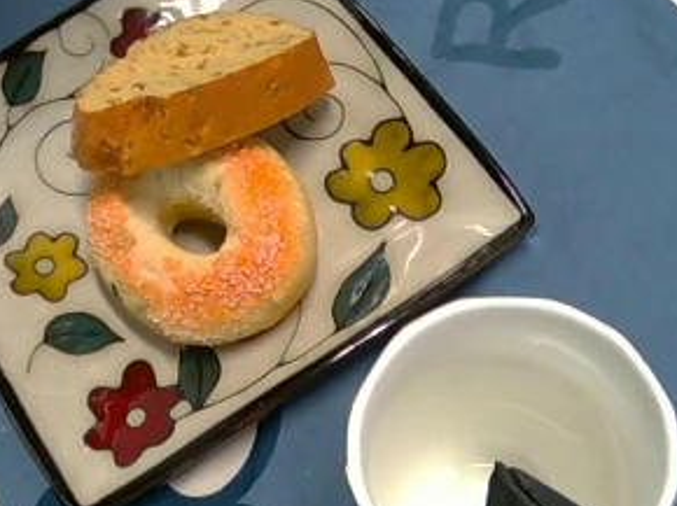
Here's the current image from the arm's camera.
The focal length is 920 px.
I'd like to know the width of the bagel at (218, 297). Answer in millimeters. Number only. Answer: 84
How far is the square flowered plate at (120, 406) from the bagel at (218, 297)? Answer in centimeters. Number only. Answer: 6.1
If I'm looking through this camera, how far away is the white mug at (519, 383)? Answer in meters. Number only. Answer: 0.272
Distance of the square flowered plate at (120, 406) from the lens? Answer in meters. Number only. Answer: 0.358
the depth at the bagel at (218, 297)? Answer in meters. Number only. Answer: 0.336
